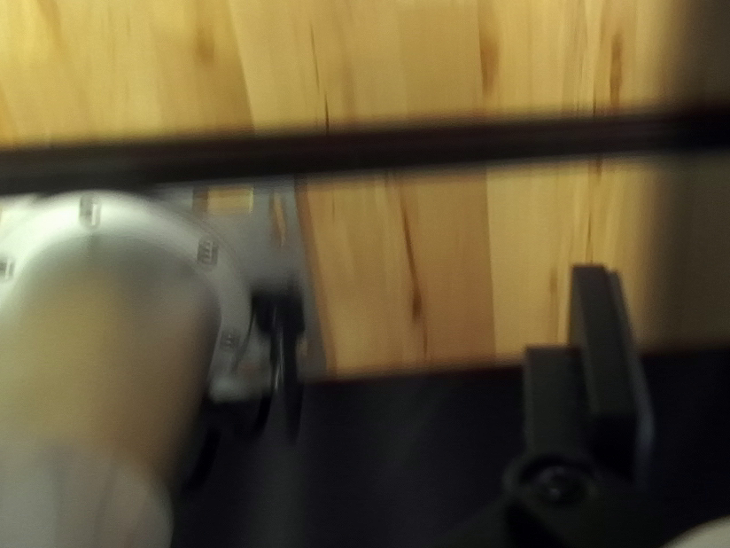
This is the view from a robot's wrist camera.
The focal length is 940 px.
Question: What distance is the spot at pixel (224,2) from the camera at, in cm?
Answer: 41.8 cm

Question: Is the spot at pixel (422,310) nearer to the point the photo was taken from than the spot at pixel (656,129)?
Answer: No

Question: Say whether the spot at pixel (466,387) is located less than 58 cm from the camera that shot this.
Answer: No

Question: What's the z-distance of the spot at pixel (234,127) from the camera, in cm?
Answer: 45.0 cm

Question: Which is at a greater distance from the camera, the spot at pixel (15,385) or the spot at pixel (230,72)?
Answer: The spot at pixel (230,72)

